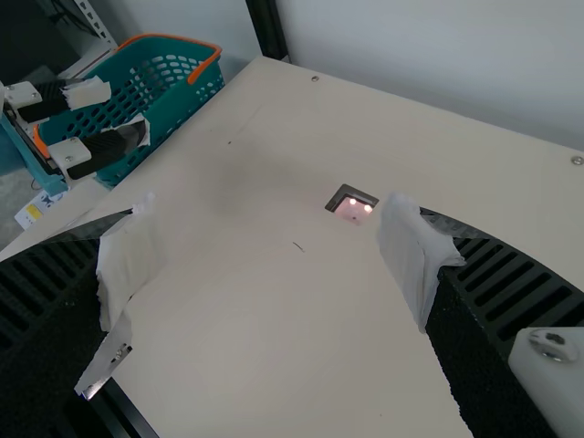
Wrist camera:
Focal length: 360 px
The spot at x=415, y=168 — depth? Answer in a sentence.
The spot at x=415, y=168 has a depth from the camera of 0.526 meters.
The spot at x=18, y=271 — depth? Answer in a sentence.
The spot at x=18, y=271 has a depth from the camera of 0.076 meters.
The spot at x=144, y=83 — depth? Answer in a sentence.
The spot at x=144, y=83 has a depth from the camera of 0.858 meters.
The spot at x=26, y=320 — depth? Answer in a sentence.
The spot at x=26, y=320 has a depth from the camera of 0.069 meters.
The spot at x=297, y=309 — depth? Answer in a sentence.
The spot at x=297, y=309 has a depth from the camera of 0.458 meters.
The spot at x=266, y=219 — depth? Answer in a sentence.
The spot at x=266, y=219 has a depth from the camera of 0.540 meters.
